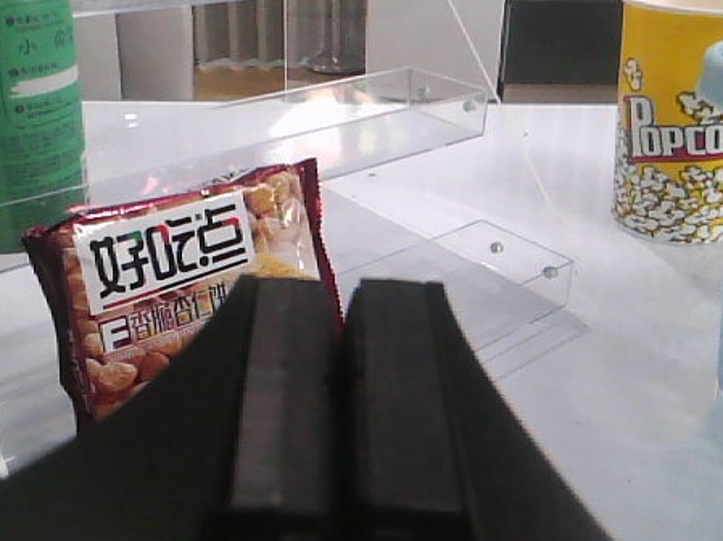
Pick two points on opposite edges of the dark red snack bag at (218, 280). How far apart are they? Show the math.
True size ≈ 13.2 cm
Endpoints: (56, 325), (324, 252)
Size in pixels = √((324 − 56)² + (325 − 252)²) = 278 px
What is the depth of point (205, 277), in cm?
35.5
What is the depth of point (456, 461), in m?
0.075
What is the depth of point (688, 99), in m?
0.556
